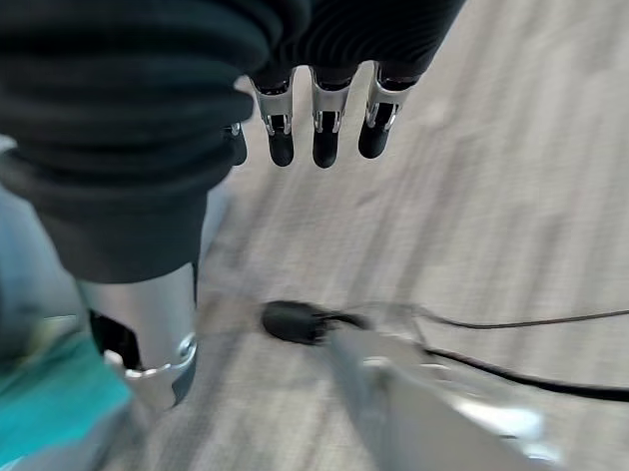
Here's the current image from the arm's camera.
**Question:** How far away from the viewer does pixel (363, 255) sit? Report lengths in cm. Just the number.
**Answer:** 56.1

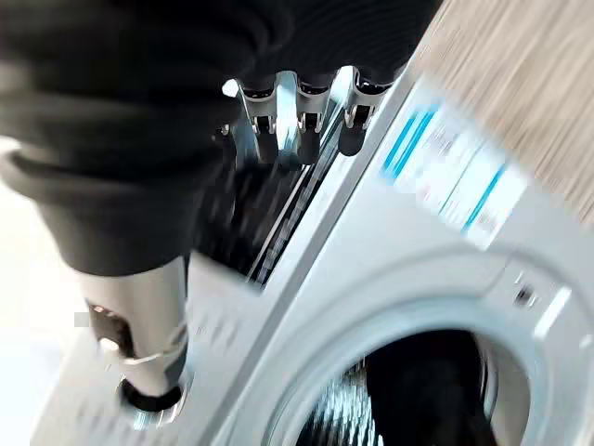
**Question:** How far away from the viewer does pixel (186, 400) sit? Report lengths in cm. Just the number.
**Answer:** 27.2

